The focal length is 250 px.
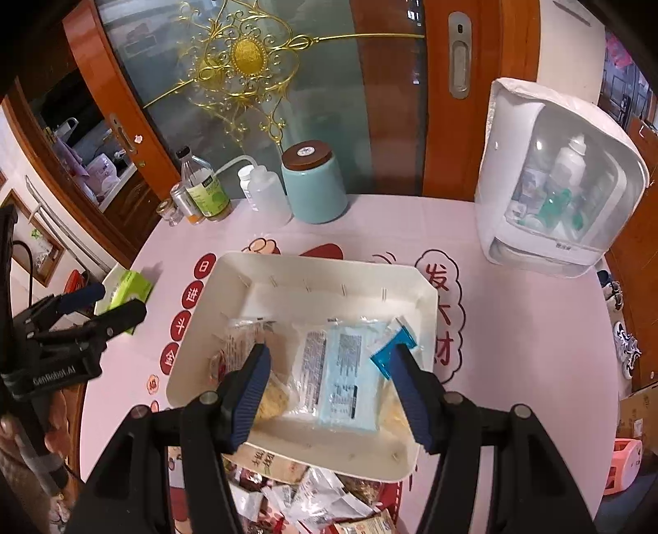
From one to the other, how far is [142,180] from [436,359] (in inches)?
65.32

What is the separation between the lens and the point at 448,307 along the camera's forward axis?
34.5cm

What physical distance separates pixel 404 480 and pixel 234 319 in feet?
1.15

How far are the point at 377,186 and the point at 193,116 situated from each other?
0.45 metres

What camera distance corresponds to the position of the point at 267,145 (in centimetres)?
46.8

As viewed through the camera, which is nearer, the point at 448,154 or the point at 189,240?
the point at 448,154

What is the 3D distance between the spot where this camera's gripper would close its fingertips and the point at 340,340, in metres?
0.19

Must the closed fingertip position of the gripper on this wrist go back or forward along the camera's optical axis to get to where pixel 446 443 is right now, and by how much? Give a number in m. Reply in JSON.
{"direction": "back", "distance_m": 0.070}

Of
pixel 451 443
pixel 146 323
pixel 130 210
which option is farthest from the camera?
pixel 130 210

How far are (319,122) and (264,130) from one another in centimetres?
11.5

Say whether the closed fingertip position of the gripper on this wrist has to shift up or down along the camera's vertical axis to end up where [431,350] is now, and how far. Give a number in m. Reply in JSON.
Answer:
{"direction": "down", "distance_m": 0.034}

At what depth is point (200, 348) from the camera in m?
0.32

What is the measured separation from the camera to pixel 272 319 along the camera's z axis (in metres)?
0.36

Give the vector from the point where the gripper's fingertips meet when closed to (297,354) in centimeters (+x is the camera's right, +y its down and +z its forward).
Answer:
(-4.1, 5.4, 17.8)

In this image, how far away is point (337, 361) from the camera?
30.3cm

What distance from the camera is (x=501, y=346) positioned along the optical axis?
29.7cm

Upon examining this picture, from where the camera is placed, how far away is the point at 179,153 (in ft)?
1.28

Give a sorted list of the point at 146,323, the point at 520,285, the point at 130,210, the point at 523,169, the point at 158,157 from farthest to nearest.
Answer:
1. the point at 130,210
2. the point at 158,157
3. the point at 146,323
4. the point at 520,285
5. the point at 523,169

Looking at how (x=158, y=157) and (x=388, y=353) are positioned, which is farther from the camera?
(x=158, y=157)

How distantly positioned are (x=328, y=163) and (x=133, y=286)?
468 mm

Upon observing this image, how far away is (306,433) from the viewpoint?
27.7 centimetres

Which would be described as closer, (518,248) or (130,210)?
(518,248)

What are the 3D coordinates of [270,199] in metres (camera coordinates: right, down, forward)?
(-0.109, -0.154, 0.438)

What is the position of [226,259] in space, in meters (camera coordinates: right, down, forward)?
(-0.159, -0.037, 0.365)

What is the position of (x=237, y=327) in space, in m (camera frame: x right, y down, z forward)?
(-0.133, 0.065, 0.344)

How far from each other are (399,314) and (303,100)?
0.41 metres

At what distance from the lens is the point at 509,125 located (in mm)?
199
